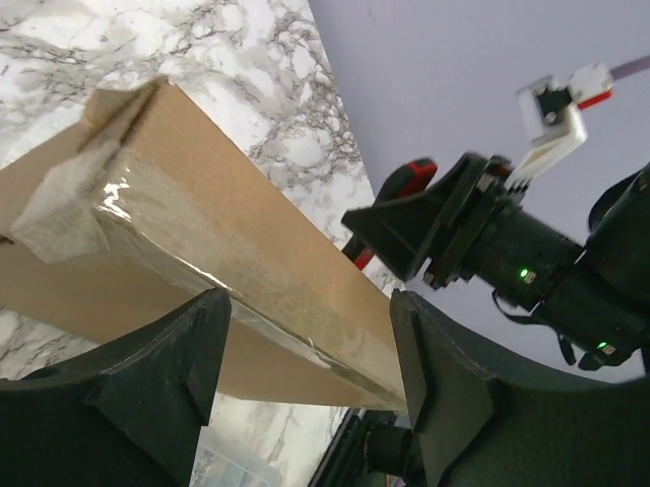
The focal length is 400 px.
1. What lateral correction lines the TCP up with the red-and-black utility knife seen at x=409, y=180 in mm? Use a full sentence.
Laterally, the red-and-black utility knife seen at x=409, y=180 lies away from the gripper tips by 69 millimetres to the right.
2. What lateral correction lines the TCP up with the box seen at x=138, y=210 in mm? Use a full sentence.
Laterally, the box seen at x=138, y=210 lies away from the gripper tips by 53 millimetres to the left.
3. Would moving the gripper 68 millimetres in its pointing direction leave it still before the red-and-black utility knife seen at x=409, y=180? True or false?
true
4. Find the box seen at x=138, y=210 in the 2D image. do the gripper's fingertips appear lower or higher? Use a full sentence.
The gripper's fingertips are lower in the 2D image.
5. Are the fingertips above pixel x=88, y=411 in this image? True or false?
True.
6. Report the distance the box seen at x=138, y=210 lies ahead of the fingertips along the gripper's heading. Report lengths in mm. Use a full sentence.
The forward offset of the box seen at x=138, y=210 from the gripper's fingertips along the tool axis is 8 millimetres.
